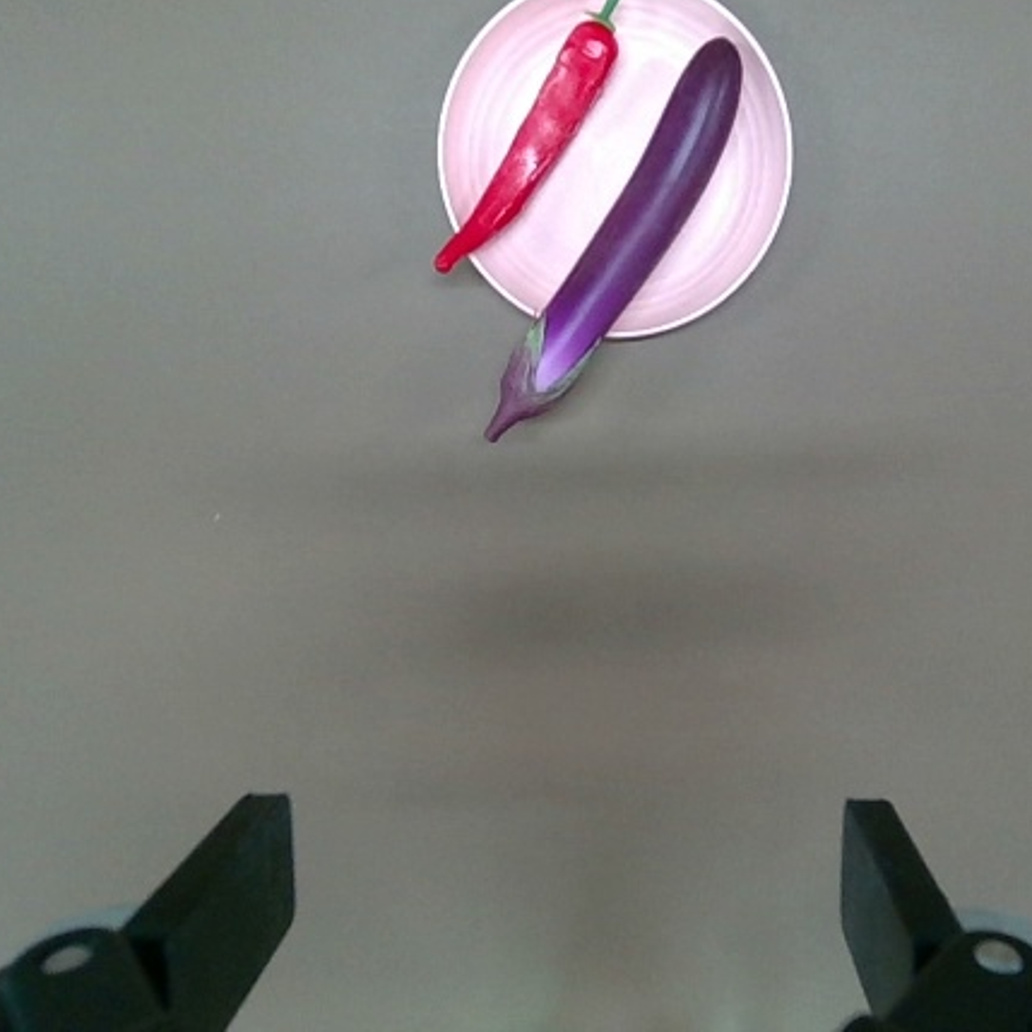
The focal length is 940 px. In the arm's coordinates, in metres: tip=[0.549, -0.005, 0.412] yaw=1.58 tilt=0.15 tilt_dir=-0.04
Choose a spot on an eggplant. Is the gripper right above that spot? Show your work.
Eggplant: pixel (662, 191)
Where the gripper would land: (617, 404)
Error right in the image ≈ 0.027 m
Error up in the image ≈ 0.123 m
Image right, in the arm's axes = (cos(yaw), sin(yaw)) = (cos(1.58), sin(1.58)) = (-0.009, 1.000)
Image up, in the arm's axes = (-sin(yaw), cos(yaw)) = (-1.000, -0.009)
Move = error right × image right + error up × image up = 0.027 × (-0.009, 1.000) + 0.123 × (-1.000, -0.009) = (-0.123, 0.026) m
New position = tip + move = (0.549, -0.005) + (-0.123, 0.026) = (0.426, 0.021) m
Length of the move = √((-0.123)² + 0.026²) = 0.126 m
Lined up (within 0.02 m)? 0.126 ≥ 0.02, so no
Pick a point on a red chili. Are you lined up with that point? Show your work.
Red chili: pixel (571, 87)
Where the gripper would land: (617, 404)
Error right in the image ≈ -0.021 m
Error up in the image ≈ 0.180 m
Image right, in the arm's axes = (cos(yaw), sin(yaw)) = (cos(1.58), sin(1.58)) = (-0.009, 1.000)
Image up, in the arm's axes = (-sin(yaw), cos(yaw)) = (-1.000, -0.009)
Move = error right × image right + error up × image up = -0.021 × (-0.009, 1.000) + 0.180 × (-1.000, -0.009) = (-0.180, -0.023) m
New position = tip + move = (0.549, -0.005) + (-0.180, -0.023) = (0.369, -0.028) m
Length of the move = √((-0.180)² + (-0.023)²) = 0.181 m
Lined up (within 0.02 m)? 0.181 ≥ 0.02, so no
